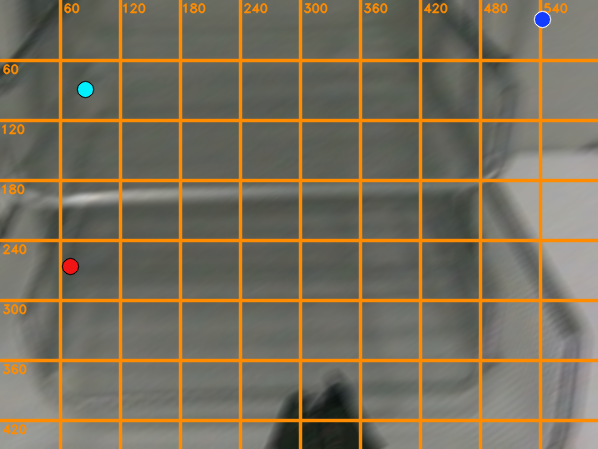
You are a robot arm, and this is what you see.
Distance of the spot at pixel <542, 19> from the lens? Around 26.3 inches.
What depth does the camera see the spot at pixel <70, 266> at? 20.4 inches from the camera.
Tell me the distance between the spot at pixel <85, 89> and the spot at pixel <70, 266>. Best guess: 6.7 inches.
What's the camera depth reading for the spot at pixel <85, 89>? It's about 24.0 inches away.
